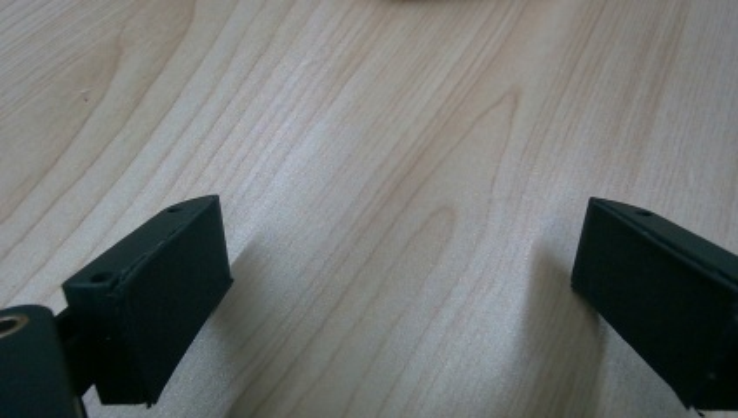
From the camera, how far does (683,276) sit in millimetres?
63

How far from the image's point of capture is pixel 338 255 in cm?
10.1

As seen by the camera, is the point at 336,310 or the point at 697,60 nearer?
the point at 336,310

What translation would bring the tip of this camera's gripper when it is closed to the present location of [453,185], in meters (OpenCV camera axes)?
(0.014, -0.013, -0.002)

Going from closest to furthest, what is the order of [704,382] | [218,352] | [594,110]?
[704,382], [218,352], [594,110]

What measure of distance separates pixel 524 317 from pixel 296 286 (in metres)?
0.059

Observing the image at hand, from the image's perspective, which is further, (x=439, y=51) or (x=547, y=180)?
(x=439, y=51)

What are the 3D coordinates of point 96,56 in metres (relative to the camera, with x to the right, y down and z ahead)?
(-0.095, -0.053, 0.131)

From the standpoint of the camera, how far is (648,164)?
11.3cm

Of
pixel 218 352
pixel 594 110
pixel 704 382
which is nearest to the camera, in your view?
pixel 704 382

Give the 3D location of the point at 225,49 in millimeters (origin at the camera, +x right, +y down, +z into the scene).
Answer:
(-50, -56, 132)

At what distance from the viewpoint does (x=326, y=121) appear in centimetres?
11.9

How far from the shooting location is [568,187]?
0.360 feet

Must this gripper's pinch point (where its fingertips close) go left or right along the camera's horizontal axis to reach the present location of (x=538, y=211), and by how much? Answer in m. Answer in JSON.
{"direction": "right", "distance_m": 0.038}

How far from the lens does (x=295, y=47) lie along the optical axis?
13.2 cm

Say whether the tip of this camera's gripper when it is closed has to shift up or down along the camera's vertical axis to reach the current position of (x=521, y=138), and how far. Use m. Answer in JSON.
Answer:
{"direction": "up", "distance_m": 0.028}

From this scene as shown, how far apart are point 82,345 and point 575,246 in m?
0.110

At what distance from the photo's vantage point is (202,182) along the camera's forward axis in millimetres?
111

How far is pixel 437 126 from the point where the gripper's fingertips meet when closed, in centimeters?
3.5

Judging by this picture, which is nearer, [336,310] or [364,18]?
[336,310]

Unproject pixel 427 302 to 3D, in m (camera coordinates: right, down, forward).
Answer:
(0.015, 0.024, 0.096)

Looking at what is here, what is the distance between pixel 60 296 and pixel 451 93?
0.416 ft

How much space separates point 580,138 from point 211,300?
0.374 feet

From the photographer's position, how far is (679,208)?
10.7 cm

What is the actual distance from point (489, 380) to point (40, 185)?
5.34 inches

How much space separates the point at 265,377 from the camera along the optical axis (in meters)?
0.089

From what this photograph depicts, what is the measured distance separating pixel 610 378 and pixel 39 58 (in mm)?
199
